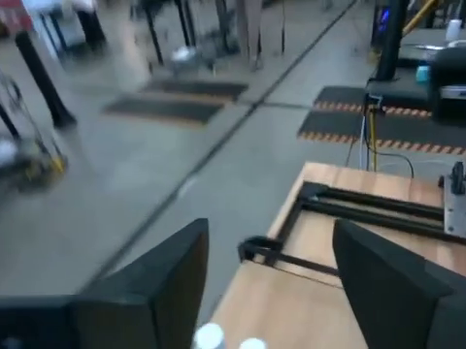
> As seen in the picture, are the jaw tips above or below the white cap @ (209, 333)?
The jaw tips appear above the white cap @ (209, 333) in the picture.
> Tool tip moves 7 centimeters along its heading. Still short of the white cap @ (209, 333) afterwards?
yes
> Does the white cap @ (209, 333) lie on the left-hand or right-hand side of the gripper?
Confirmed: left.
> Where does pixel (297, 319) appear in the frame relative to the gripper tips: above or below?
Pixel (297, 319) appears below the gripper tips in the frame.
